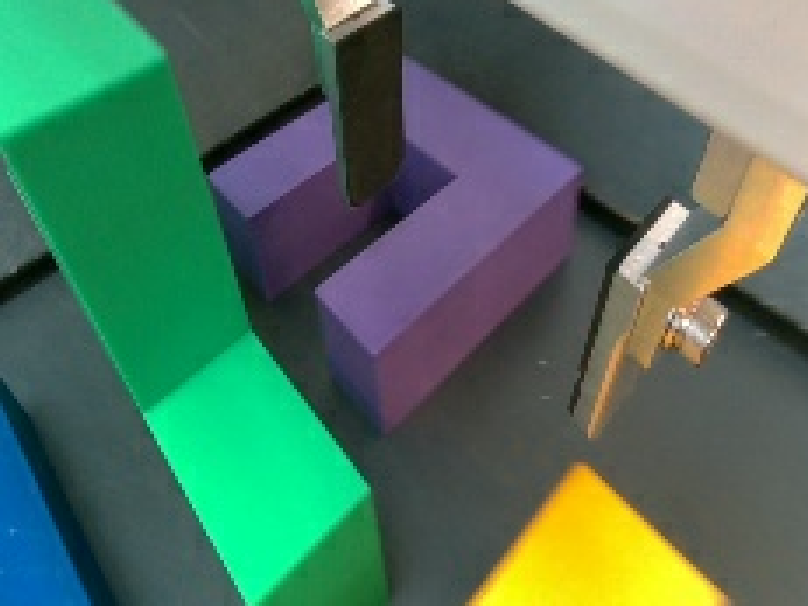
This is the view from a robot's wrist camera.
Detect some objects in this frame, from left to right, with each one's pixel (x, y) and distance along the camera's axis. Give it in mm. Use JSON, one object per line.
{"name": "purple block", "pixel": [281, 204], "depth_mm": 199}
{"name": "purple block", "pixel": [487, 204], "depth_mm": 191}

